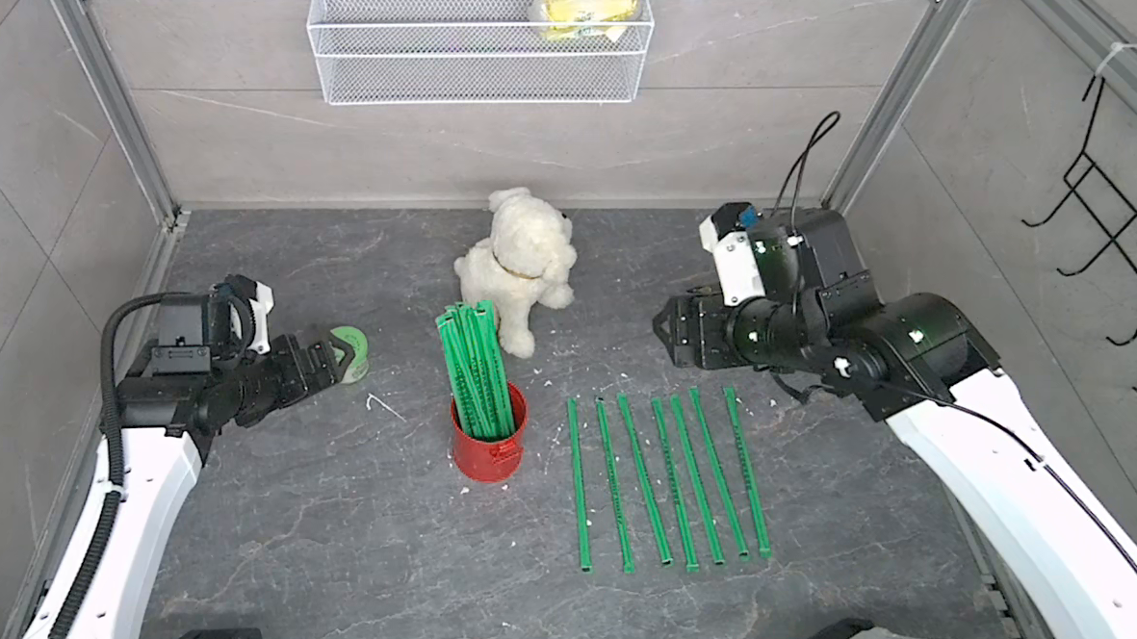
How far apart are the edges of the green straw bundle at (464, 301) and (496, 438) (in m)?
0.187
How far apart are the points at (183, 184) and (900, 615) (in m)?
1.227
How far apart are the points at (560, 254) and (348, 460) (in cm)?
39.4
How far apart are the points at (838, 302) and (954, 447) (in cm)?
12.1
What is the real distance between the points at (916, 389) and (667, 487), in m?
0.516
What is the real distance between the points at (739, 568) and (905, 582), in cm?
19.5
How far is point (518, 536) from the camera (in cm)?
87.6
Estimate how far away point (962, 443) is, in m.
0.422
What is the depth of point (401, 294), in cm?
112.0
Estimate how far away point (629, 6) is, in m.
0.856
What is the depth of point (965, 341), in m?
0.461
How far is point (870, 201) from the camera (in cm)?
120.9
